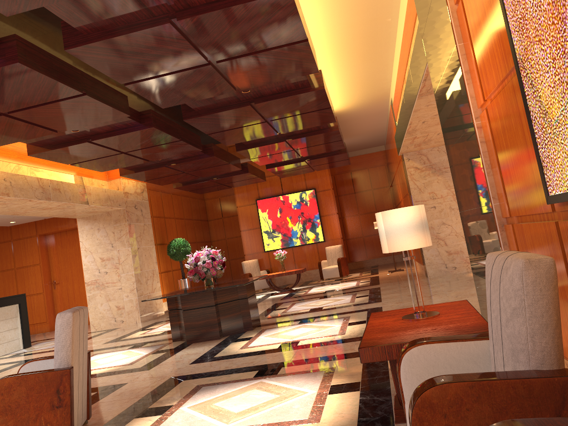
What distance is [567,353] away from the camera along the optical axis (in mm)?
2660

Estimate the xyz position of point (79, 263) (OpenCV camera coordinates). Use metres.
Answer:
(-5.72, 1.97, 13.77)

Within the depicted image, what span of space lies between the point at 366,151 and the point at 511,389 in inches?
649

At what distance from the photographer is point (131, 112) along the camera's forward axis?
285 inches

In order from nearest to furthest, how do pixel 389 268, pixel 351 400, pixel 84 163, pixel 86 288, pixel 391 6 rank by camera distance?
pixel 351 400, pixel 391 6, pixel 84 163, pixel 86 288, pixel 389 268

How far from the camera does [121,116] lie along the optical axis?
671 centimetres

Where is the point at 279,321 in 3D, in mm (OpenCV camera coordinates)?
(-76, 2073, 7953)

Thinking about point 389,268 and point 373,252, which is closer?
point 389,268

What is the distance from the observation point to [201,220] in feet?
59.1

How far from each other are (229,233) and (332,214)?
462 centimetres

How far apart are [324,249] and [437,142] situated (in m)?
6.50

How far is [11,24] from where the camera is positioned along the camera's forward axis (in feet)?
18.3

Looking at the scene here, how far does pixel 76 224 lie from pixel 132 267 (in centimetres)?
290

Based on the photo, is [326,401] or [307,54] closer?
[326,401]

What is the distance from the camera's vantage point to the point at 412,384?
227 cm

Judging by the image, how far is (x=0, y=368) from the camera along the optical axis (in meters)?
8.11

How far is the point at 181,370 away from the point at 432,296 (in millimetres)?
4184

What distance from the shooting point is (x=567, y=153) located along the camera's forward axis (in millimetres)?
2044

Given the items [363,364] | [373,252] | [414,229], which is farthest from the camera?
[373,252]

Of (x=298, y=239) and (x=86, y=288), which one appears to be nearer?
(x=86, y=288)

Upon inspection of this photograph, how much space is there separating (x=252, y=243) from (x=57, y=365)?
12511 millimetres

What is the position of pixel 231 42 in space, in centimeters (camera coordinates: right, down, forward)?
(-53, -153, 500)

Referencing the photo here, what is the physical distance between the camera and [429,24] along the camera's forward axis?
445cm
